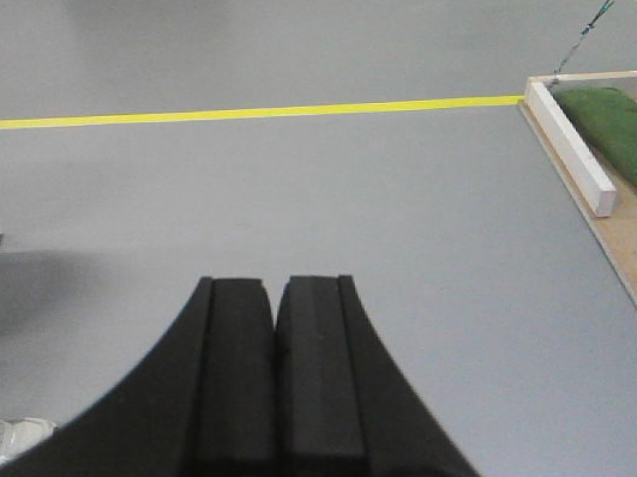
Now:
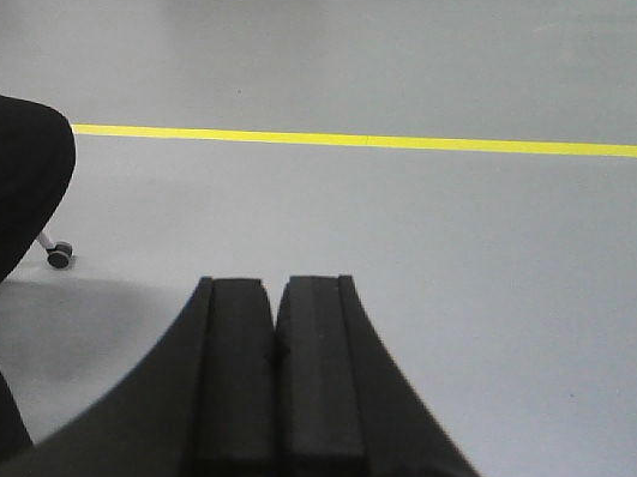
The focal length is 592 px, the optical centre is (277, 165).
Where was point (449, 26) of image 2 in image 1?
[338, 11]
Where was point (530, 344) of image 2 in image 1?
[409, 256]
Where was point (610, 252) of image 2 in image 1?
[472, 180]
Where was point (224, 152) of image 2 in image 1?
[139, 133]
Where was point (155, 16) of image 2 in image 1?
[62, 18]
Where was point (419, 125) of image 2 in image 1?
[314, 95]
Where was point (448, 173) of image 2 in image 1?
[340, 132]
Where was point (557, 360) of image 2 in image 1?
[430, 265]
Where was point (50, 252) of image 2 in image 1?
out of view
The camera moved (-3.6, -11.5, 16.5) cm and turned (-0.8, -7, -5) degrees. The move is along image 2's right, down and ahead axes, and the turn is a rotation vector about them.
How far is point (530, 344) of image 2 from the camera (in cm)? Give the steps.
Same point in image 1: (409, 256)
Lens distortion: small
With the camera's turn undone = (409, 256) rotated by (0.8, 7, 5) degrees = (478, 265)
Parallax in y = 265 − 344 = -79 px
Pixels from centre = 265 − 165 = 100 px
Depth = (focal length × move down − pixels from centre × move ahead) ÷ parallax = (592 × (-11.5) − 100 × 16.5) ÷ (-79) = (-6808 − 1650) ÷ (-79) = -8458 ÷ (-79) = 107.1 cm
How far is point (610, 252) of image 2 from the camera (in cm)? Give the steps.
Same point in image 1: (472, 180)
Lens distortion: small
With the camera's turn undone = (472, 180) rotated by (0.8, 7, 5) degrees = (554, 193)
Parallax in y = 193 − 252 = -59 px
Pixels from centre = 193 − 165 = 28 px
Depth = (focal length × move down − pixels from centre × move ahead) ÷ parallax = (592 × (-11.5) − 28 × 16.5) ÷ (-59) = (-6808 − 462) ÷ (-59) = -7270 ÷ (-59) = 123.2 cm
